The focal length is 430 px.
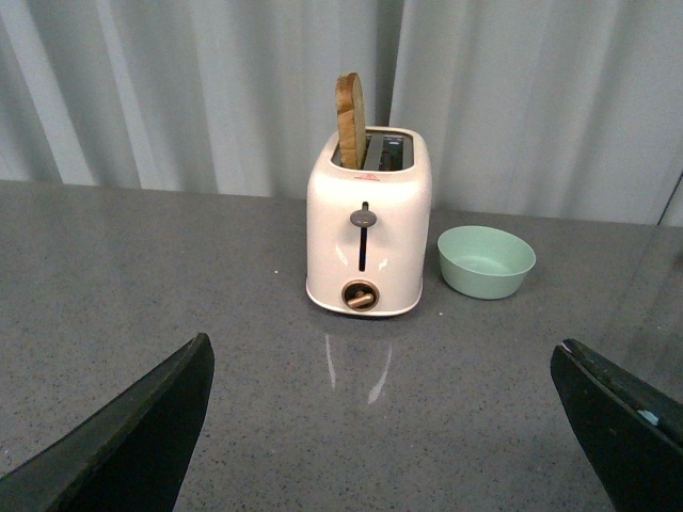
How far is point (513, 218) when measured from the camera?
28.61 inches

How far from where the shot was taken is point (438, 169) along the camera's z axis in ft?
2.350

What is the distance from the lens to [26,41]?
659 mm

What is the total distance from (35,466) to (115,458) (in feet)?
0.034

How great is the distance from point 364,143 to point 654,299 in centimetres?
40.9

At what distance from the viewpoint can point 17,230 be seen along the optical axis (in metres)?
0.659

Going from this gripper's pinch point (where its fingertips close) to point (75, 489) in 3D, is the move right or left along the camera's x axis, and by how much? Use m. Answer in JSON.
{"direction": "left", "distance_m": 0.045}

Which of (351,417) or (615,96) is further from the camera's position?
(615,96)

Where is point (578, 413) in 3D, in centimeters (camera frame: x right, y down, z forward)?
(5.1, 3.2, 9.0)

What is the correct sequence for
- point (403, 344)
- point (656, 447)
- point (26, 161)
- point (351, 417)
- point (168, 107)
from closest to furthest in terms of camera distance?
1. point (656, 447)
2. point (351, 417)
3. point (403, 344)
4. point (168, 107)
5. point (26, 161)

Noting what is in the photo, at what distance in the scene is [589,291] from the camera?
0.537 metres

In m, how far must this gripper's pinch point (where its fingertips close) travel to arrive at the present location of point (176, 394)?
0.045

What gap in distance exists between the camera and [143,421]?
7.1 cm

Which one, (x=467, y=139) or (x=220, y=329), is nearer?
(x=220, y=329)

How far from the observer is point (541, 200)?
71.9 cm

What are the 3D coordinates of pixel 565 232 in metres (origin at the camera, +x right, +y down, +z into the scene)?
(0.362, -0.048, 0.684)

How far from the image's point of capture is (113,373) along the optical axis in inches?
16.04

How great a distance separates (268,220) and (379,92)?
0.268 m

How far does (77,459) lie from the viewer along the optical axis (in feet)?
0.204

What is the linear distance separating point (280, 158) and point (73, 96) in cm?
36.4

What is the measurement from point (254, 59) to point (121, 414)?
2.225ft

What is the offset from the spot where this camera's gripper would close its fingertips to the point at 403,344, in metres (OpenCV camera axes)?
(0.058, 0.065, 0.348)

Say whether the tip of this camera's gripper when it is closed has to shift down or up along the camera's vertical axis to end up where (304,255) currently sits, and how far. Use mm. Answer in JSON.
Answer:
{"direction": "up", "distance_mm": 31}

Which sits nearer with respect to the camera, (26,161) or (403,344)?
(403,344)

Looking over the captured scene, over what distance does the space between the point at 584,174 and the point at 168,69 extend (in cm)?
69.3

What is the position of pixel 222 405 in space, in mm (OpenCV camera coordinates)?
(-105, 128, 377)

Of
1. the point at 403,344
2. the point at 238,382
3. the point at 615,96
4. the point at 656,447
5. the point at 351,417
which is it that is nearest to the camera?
the point at 656,447
